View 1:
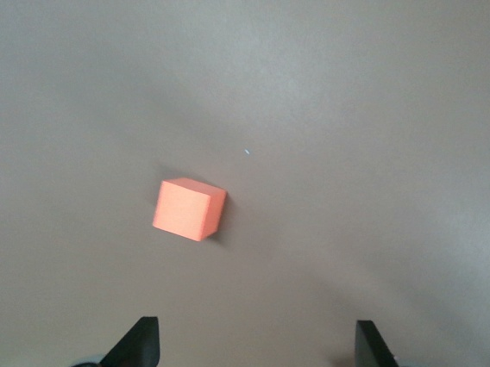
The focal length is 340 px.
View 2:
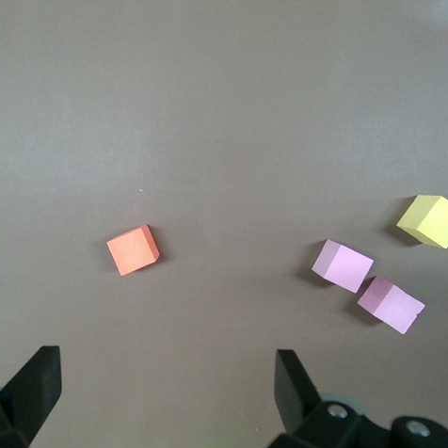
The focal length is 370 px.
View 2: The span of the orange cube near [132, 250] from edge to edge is 0.074 metres.
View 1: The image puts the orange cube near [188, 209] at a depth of 0.405 metres.
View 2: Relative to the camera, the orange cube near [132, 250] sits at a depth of 0.592 metres.
